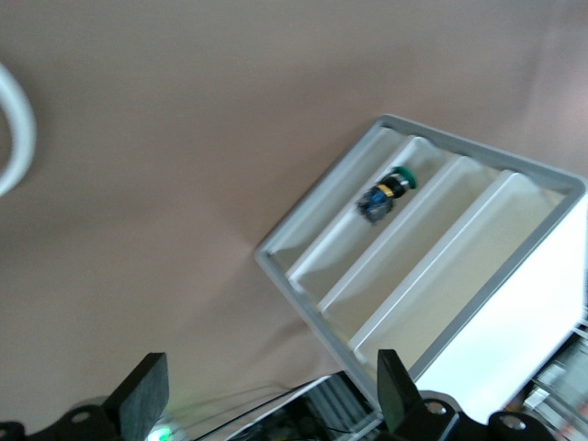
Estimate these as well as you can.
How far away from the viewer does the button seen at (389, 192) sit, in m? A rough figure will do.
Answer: 0.45 m.
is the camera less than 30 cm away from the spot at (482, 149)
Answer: No.
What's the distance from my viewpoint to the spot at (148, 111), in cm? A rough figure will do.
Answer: 37 cm.
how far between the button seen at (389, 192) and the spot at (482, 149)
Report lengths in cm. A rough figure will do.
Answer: 11 cm.
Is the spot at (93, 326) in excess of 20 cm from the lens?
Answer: Yes.
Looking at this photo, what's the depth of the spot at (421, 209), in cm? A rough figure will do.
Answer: 42 cm.
